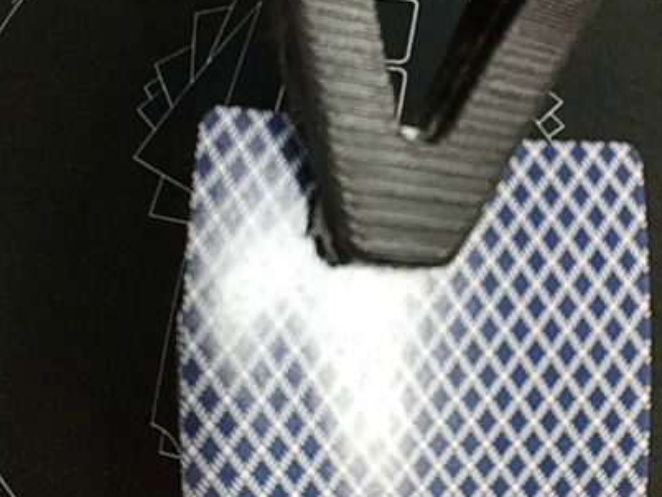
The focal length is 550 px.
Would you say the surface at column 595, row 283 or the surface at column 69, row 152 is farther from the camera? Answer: The surface at column 69, row 152
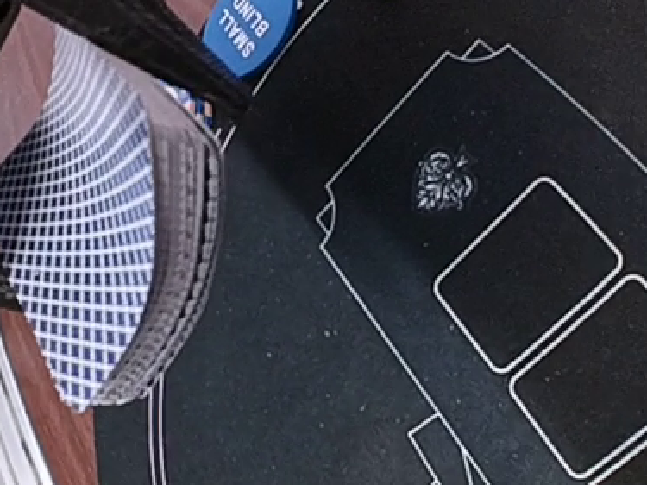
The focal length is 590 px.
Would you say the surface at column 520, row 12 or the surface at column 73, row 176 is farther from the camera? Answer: The surface at column 520, row 12
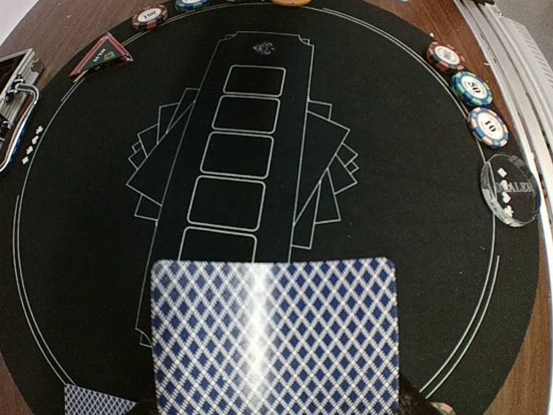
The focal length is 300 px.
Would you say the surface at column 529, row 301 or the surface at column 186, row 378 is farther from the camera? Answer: The surface at column 529, row 301
